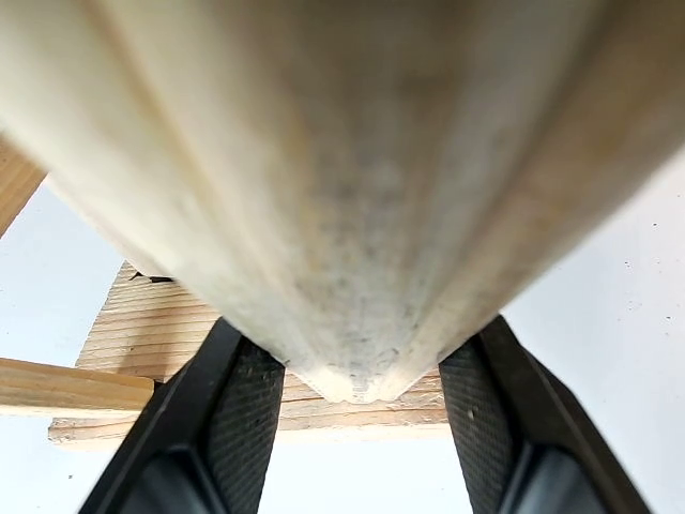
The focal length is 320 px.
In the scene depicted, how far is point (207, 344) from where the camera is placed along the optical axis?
0.067 metres

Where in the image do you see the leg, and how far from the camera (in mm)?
(344, 183), 40 mm

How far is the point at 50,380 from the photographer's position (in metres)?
0.111

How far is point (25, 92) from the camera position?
35mm

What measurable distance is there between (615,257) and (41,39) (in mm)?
262

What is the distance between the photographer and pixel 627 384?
170 millimetres

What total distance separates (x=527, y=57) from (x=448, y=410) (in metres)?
0.076

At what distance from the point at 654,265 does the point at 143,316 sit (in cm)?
29.8

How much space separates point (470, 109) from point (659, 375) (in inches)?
8.39

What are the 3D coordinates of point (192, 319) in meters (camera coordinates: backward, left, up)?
(-0.165, 0.082, -0.021)

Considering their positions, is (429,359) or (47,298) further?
(47,298)

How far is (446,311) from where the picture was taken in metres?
0.060

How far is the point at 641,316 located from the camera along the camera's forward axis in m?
0.186

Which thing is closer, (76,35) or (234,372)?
(76,35)

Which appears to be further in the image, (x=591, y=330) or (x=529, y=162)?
(x=591, y=330)

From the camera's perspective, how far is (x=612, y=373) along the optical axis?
0.569 ft

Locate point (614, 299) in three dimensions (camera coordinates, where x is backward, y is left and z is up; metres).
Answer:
(-0.193, -0.155, -0.013)

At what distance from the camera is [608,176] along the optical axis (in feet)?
0.136
